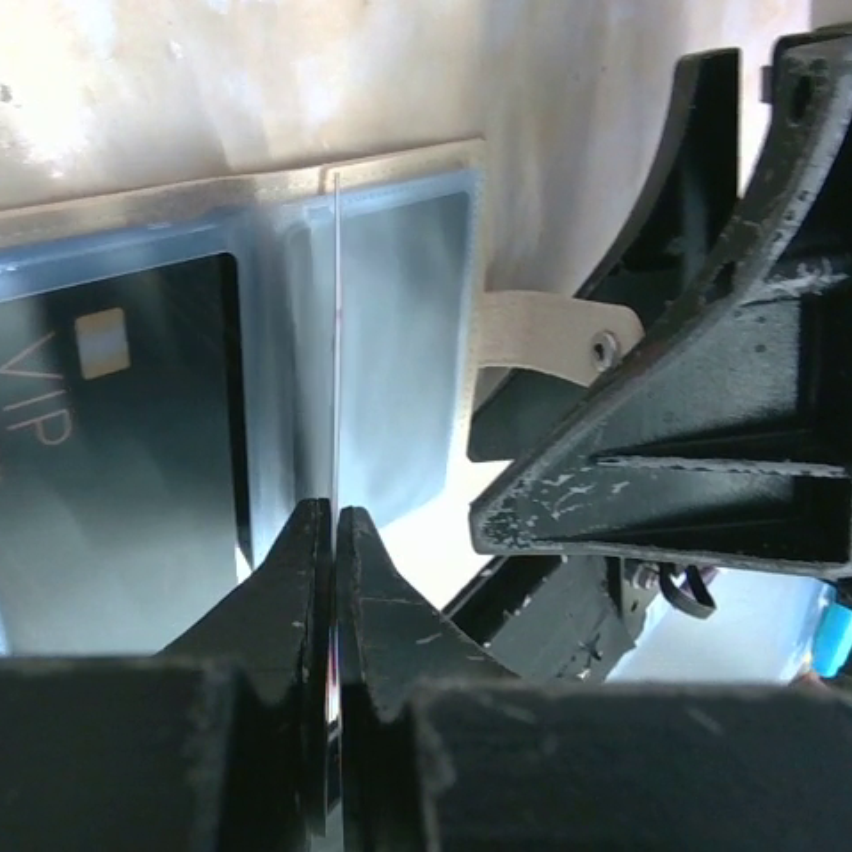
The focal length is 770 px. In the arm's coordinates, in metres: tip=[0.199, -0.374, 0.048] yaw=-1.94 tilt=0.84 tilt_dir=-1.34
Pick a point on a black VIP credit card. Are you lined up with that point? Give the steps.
Black VIP credit card: pixel (89, 369)
Where the gripper would land if it went straight down: (236, 471)
Offset right in the image: about -0.030 m
Offset up in the image: about 0.031 m
Image right, in the arm's axes = (cos(yaw), sin(yaw)) = (cos(-1.94), sin(-1.94)) = (-0.361, -0.933)
Image up, in the arm's axes = (-sin(yaw), cos(yaw)) = (0.933, -0.361)
Move = offset right * image right + offset up * image up = -0.030 * (-0.361, -0.933) + 0.031 * (0.933, -0.361) = (0.040, 0.017) m
New position = tip + move = (0.199, -0.374) + (0.040, 0.017) = (0.239, -0.357) m
Distance to move = sqrt(0.040^2 + 0.017^2) = 0.043 m
Lined up (within 0.02 m)? 0.043 >= 0.02, so no
